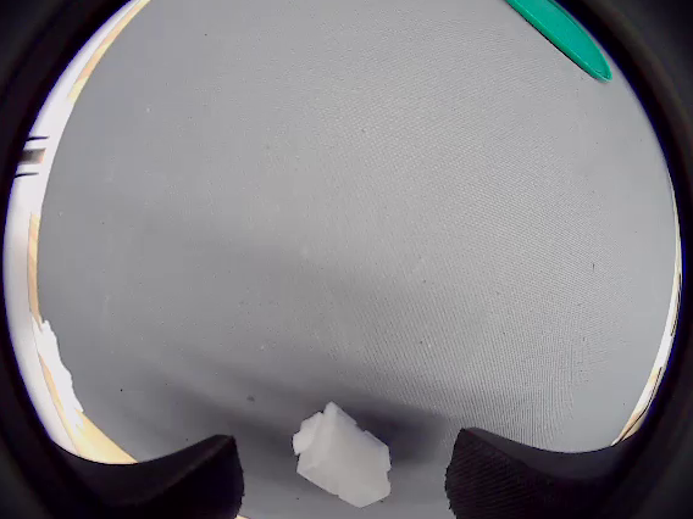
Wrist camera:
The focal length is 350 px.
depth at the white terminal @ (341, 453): 2.7 inches
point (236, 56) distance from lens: 2.9 inches
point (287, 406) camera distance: 3.3 inches
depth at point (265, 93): 3.0 inches
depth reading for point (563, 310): 3.1 inches
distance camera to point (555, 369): 3.2 inches
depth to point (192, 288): 3.2 inches
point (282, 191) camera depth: 3.1 inches
